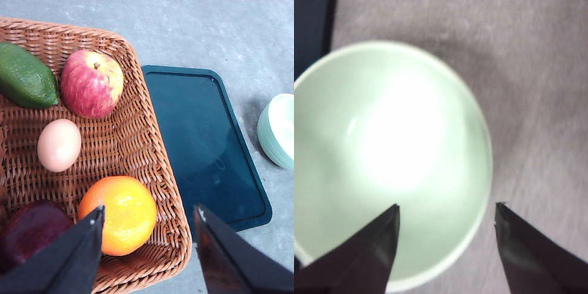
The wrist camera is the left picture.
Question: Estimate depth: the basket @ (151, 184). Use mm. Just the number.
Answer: 318

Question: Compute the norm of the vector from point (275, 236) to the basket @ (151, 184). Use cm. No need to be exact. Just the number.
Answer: 23

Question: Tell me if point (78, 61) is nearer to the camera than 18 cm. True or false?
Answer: false

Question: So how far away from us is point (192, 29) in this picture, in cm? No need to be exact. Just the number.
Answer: 54

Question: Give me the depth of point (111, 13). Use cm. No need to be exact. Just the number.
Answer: 47

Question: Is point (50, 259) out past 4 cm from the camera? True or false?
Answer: true

